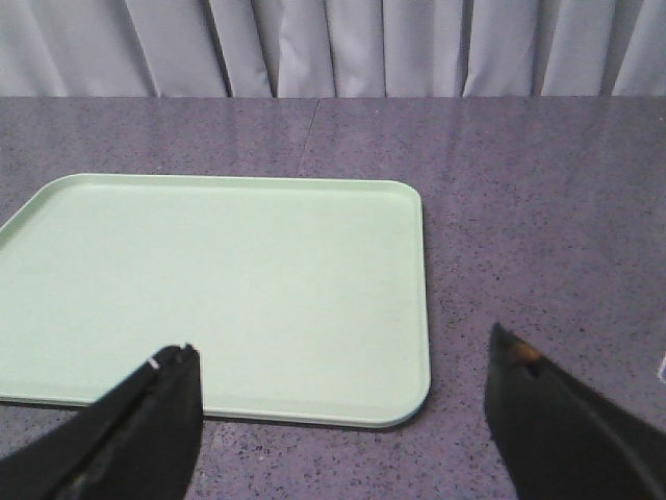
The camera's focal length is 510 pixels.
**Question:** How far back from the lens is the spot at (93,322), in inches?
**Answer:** 14.8

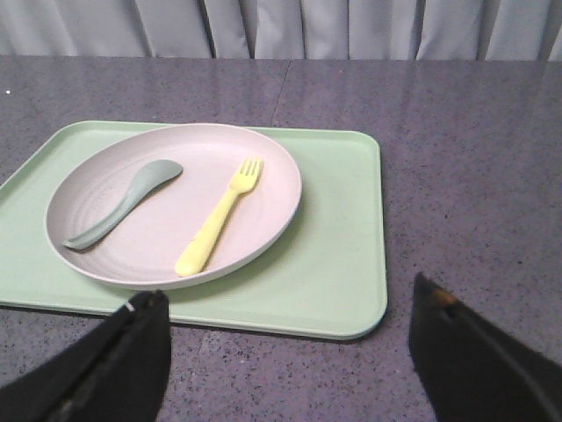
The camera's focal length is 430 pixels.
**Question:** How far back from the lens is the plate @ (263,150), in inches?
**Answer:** 17.5

